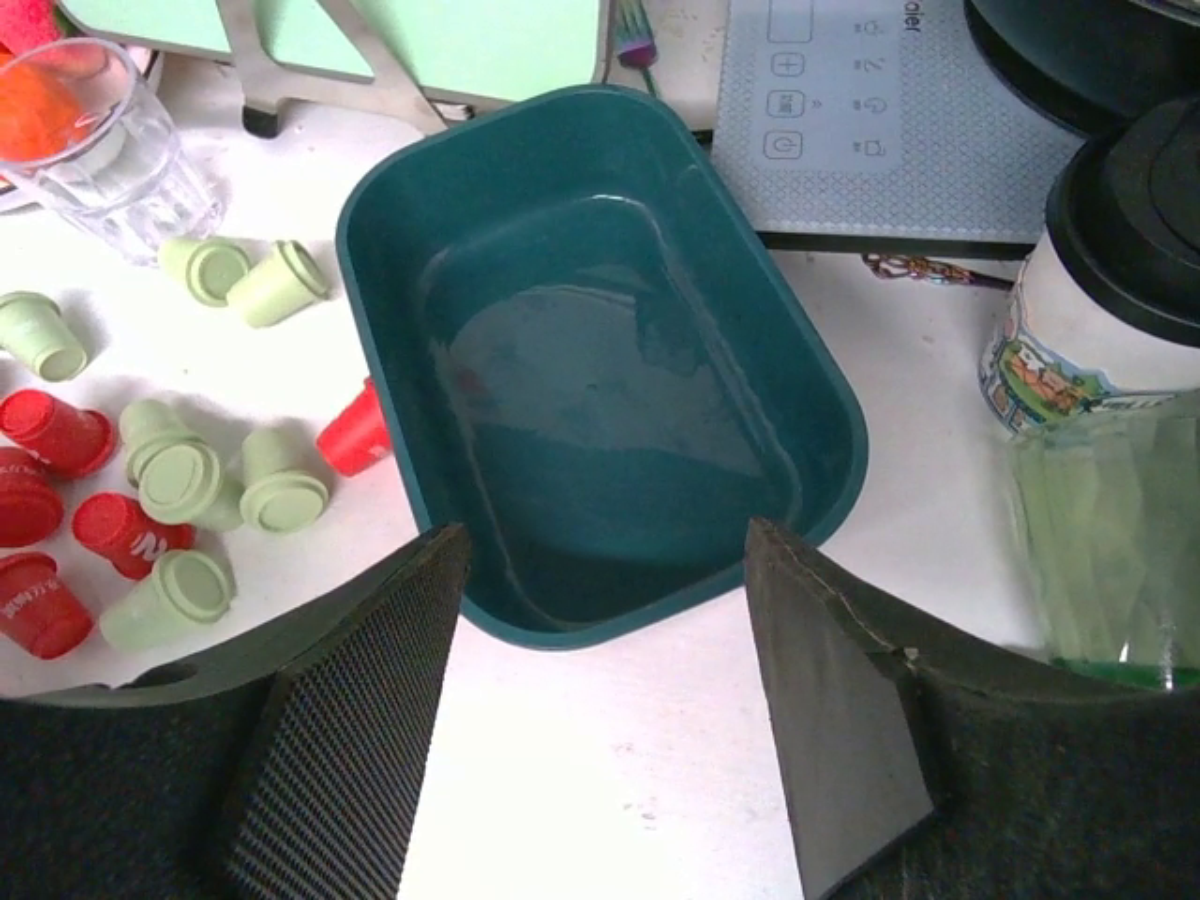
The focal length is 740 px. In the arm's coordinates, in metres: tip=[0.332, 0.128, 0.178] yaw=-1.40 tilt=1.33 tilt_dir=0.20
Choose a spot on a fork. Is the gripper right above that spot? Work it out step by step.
Fork: at (634, 36)
Spot straight below the gripper: (645, 677)
Offset right in the image ≈ 0.005 m
Offset up in the image ≈ 0.369 m
Image right, in the arm's axes = (cos(yaw), sin(yaw)) = (cos(-1.40), sin(-1.40)) = (0.170, -0.985)
Image up, in the arm's axes = (-sin(yaw), cos(yaw)) = (0.985, 0.170)
Move = offset right × image right + offset up × image up = 0.005 × (0.170, -0.985) + 0.369 × (0.985, 0.170) = (0.364, 0.058) m
Goal = tip + move = (0.332, 0.128) + (0.364, 0.058) = (0.696, 0.186) m
Distance to move = √(0.364² + 0.058²) = 0.369 m
Lined up (within 0.02 m)? 0.369 ≥ 0.02, so no
